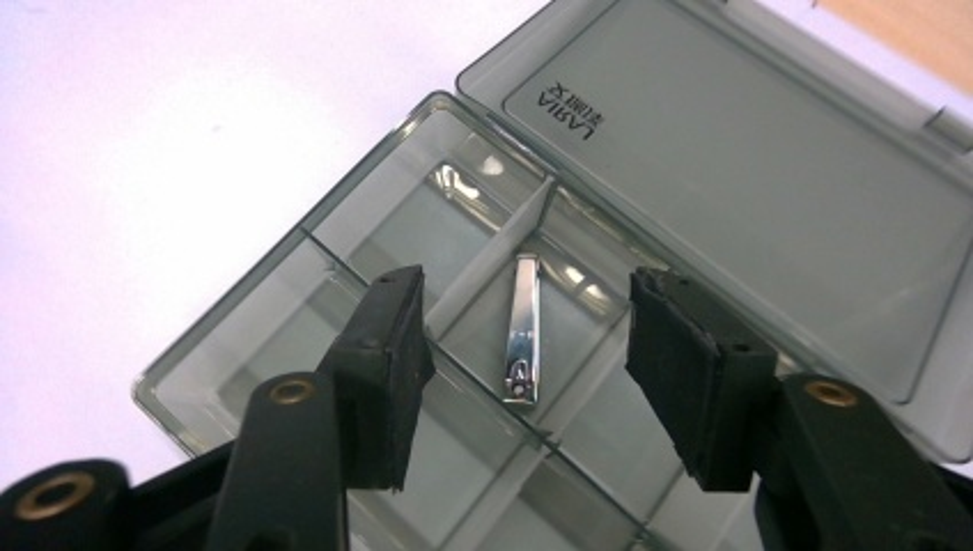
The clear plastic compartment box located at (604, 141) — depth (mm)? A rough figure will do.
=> 198 millimetres.
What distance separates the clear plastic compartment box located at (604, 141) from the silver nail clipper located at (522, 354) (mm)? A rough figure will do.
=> 91 millimetres.
